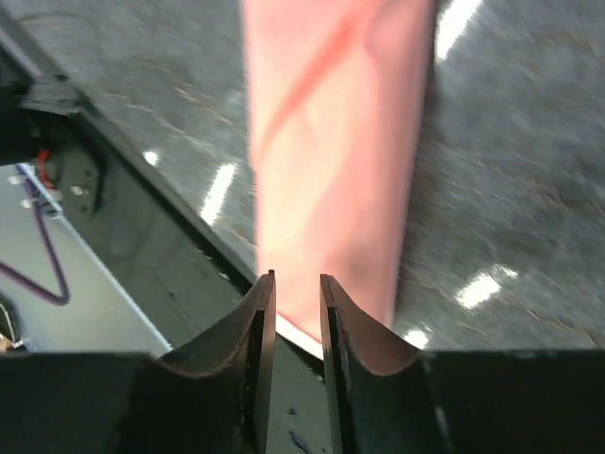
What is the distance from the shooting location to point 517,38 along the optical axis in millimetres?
125

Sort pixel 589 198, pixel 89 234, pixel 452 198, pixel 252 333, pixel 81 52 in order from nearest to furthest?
pixel 252 333 < pixel 589 198 < pixel 452 198 < pixel 81 52 < pixel 89 234

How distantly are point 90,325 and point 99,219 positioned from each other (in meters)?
0.171

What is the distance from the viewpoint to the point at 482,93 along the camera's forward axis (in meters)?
0.137

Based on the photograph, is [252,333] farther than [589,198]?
No

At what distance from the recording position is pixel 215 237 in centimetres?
25.4

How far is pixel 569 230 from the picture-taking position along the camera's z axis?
0.135 m

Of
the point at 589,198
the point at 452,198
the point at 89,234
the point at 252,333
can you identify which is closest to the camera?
the point at 252,333

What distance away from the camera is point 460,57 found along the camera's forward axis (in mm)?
137

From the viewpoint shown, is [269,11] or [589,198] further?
[269,11]

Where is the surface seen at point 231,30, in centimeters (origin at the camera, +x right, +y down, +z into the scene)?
(-3.5, -9.7, 18.9)

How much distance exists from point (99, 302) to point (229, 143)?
10.89 inches

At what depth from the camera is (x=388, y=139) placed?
0.520 feet

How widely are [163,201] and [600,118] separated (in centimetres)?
24.9

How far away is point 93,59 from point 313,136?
0.188 metres

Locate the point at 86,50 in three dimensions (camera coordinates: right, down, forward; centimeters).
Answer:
(-15.1, -12.3, 26.5)

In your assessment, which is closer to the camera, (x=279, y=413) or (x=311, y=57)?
(x=311, y=57)

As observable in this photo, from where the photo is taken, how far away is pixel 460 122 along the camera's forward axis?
14.4 cm

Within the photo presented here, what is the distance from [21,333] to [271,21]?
2.242 feet

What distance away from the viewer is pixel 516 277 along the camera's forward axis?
15.1 cm

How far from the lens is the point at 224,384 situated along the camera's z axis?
0.065 meters

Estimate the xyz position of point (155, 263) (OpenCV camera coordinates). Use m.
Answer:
(-0.116, 0.029, 0.301)

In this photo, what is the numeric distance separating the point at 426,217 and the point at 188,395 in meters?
0.138
